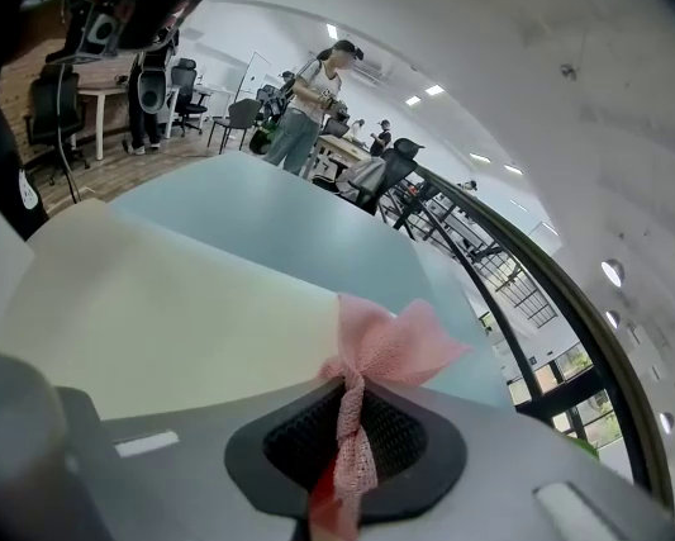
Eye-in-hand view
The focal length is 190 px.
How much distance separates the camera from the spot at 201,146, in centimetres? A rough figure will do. 210 cm
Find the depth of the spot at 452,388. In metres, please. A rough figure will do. 0.23 m
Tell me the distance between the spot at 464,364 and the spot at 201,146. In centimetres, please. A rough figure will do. 337 cm
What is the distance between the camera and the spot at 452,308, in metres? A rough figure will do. 0.42 m
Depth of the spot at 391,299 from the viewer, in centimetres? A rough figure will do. 32 cm
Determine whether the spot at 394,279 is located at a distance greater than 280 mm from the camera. Yes
